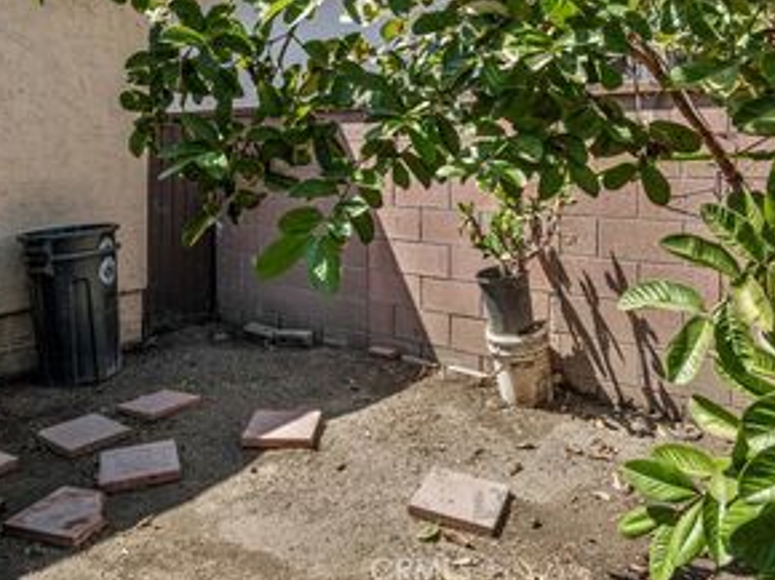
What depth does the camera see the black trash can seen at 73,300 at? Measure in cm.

484.1 centimeters

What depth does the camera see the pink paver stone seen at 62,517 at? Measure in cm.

336.3 centimeters

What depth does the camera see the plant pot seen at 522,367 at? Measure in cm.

431.8 centimeters

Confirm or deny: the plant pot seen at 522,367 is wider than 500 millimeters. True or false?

false

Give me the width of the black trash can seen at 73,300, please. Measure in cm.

44.3 centimeters

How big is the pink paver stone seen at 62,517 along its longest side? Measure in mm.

374 millimeters

